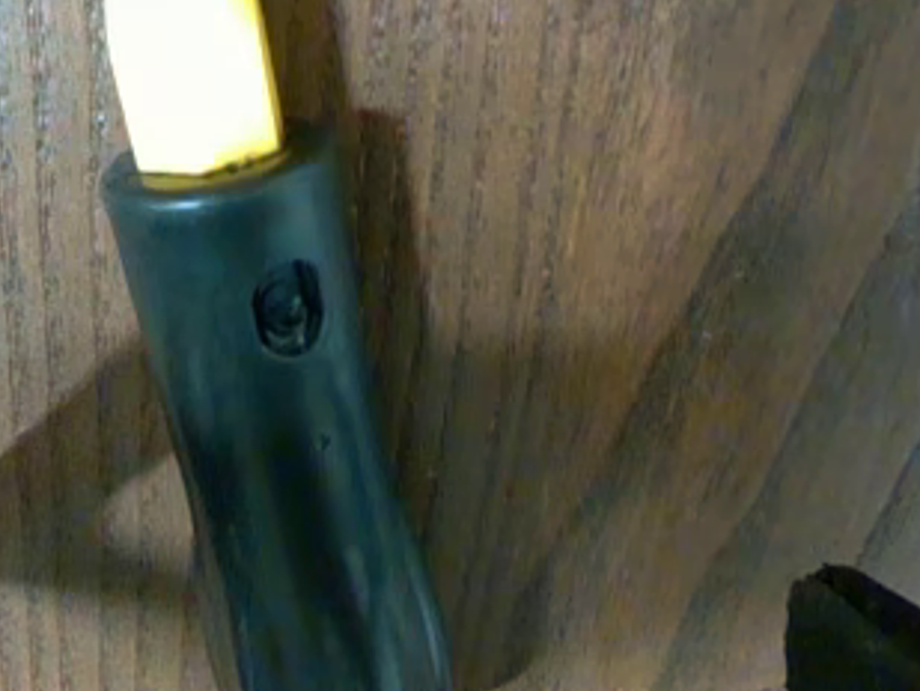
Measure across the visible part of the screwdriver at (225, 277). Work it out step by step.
Real span ~ 1.7 cm
Edge pixels: (133, 298), (348, 250)
Apparent span = sqrt((348 - 133)**2 + (298 - 250)**2) = 220 px
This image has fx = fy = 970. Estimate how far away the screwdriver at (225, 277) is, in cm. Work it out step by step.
Depth = focal length * real span / apparent span = 970 * 1.7 / 220 = 7.5 cm
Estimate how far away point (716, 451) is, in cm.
10.1
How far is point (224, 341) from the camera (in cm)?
7.5
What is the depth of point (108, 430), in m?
0.10
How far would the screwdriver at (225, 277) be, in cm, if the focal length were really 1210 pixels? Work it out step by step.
Depth = focal length * real span / apparent span = 1210 * 1.7 / 220 = 9.3 cm
